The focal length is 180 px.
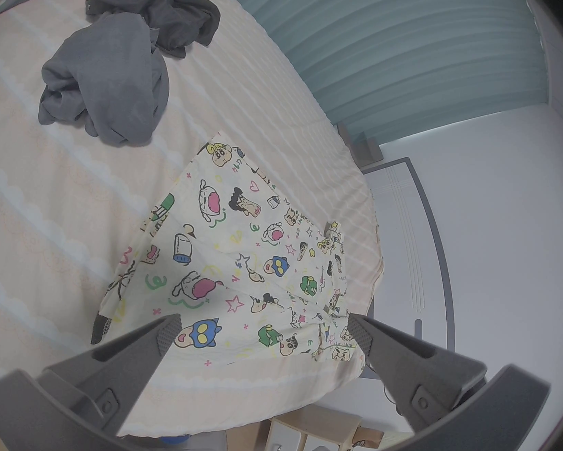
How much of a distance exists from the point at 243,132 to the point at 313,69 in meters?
1.27

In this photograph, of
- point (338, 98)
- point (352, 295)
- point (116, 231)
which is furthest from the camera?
point (338, 98)

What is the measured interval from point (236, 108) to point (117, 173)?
27.7cm

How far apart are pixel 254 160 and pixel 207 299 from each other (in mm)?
260

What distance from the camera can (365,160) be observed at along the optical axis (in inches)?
56.18

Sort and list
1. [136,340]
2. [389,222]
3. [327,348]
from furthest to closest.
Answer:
[389,222] → [327,348] → [136,340]

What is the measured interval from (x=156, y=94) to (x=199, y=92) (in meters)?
0.12

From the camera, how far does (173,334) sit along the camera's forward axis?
7.7cm

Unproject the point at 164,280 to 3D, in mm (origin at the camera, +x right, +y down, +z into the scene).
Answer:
(-107, 50, 138)

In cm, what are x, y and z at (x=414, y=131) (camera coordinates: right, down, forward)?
(126.8, -88.0, 134.8)

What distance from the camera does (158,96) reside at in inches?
6.22

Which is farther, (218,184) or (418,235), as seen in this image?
(418,235)

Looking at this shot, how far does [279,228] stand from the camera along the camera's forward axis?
0.34 m

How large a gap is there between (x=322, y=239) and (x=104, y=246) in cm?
46.1

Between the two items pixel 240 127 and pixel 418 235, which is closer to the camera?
pixel 240 127

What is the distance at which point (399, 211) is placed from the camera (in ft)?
3.60

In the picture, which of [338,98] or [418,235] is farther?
[338,98]

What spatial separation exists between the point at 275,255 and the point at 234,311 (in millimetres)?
132

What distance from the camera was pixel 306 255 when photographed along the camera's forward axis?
423 mm

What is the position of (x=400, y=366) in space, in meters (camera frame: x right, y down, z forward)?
(0.046, 0.052, 0.049)

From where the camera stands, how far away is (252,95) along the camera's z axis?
1.264 ft

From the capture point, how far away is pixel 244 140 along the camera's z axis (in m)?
0.32

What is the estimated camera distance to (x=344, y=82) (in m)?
1.13
